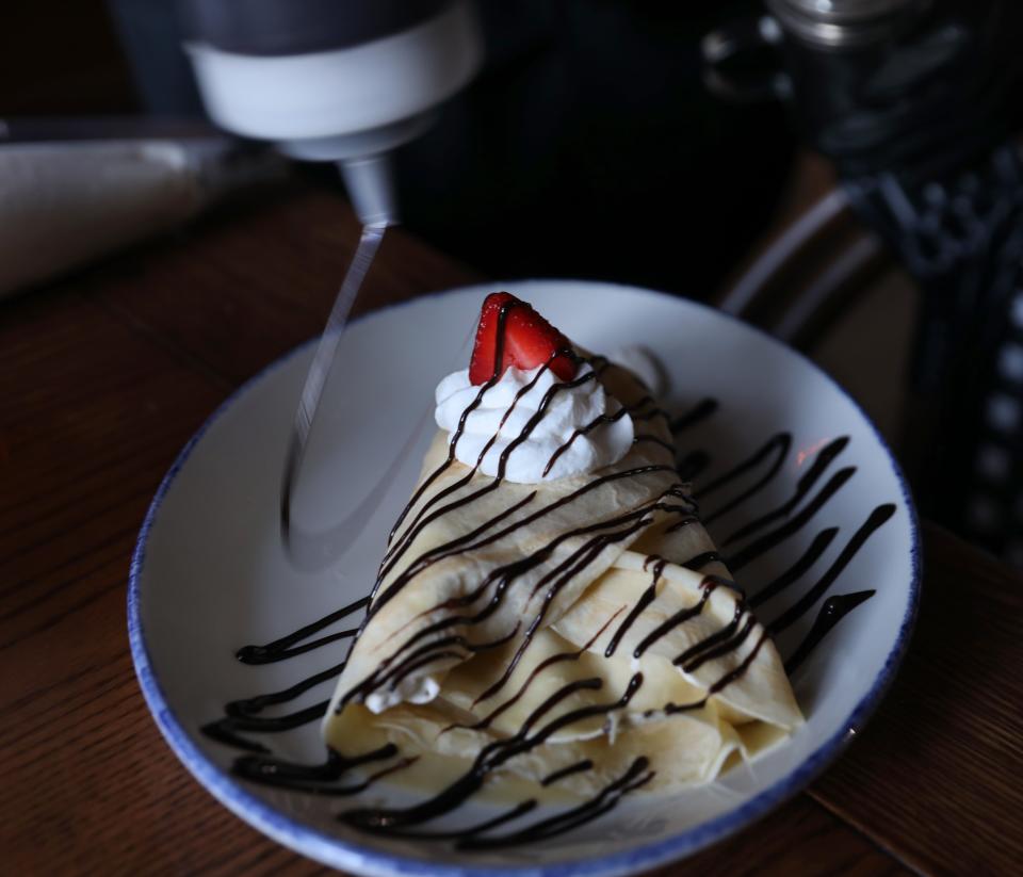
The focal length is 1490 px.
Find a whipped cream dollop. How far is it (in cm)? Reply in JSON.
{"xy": [542, 434], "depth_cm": 46.4}
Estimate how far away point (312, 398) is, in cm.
53.7
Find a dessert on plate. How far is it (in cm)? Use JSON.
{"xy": [553, 600], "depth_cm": 44.1}
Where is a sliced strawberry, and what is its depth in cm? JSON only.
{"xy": [517, 341], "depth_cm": 47.6}
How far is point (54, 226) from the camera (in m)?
0.611
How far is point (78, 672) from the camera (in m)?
0.458
